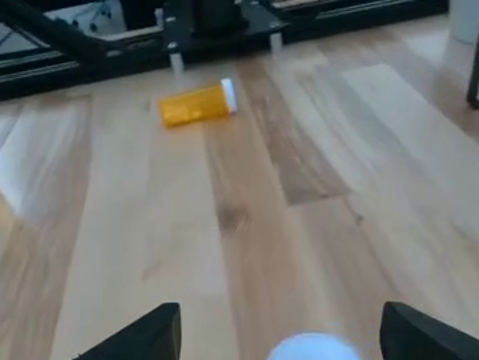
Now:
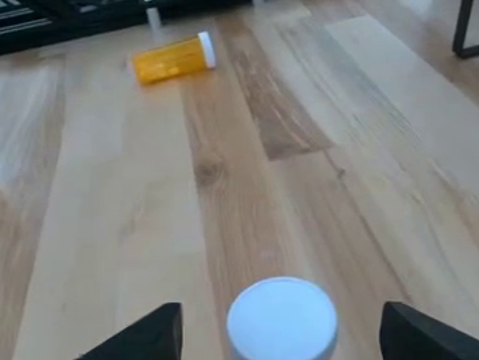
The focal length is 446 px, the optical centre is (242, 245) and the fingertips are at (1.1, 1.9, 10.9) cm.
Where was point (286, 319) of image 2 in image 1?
out of view
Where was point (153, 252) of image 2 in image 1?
[178, 293]
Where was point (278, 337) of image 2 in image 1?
out of view
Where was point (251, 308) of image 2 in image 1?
out of view
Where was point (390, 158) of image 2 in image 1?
[408, 205]
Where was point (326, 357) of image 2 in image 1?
out of view
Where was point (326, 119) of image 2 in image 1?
[344, 166]
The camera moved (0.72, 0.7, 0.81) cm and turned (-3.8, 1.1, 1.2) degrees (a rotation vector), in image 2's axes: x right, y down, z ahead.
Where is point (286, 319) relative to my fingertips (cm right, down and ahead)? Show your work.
Same point in image 1: out of view, so can't triangulate
Estimated depth: about 10.9 cm
Right of the camera = (x - centre x) * depth / focal length = (286 - 242) * 10.9 / 446 = 1.1 cm
Down from the camera = (y - centre y) * depth / focal length = (319 - 245) * 10.9 / 446 = 1.8 cm
Offset = (right, down, depth) - fingertips = (1.1, 1.8, 10.9) - (1.1, 1.9, 10.9) = (0.0, -0.1, 0.0) cm
Would the fingertips close on that exact spot? yes
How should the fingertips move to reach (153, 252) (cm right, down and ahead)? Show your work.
Same point in image 1: (178, 293)
Lens distortion: small
With the camera's turn undone = (178, 293) rotated by (3.8, -1.1, -1.2) degrees = (170, 265)
Shift in x = 170 - 153 = 17 px
Pixels from centre = 170 - 242 = -72 px
Depth = (focal length * move right - pixels from centre * move ahead) / shift = (446 * 0.72 - (-72) * 0.81) / 17 = (321.12 - (-58.32)) / 17 = 379.44 / 17 = 22.3 cm
Right of the camera = (x - centre x) * depth / focal length = (153 - 242) * 22.3 / 446 = -4.5 cm
Down from the camera = (y - centre y) * depth / focal length = (252 - 245) * 22.3 / 446 = 0.3 cm
Offset = (right, down, depth) - fingertips = (-4.5, 0.3, 22.3) - (1.1, 1.9, 10.9) = (-5.6, -1.6, 11.4) cm
Would the fingertips close on that exact spot? no
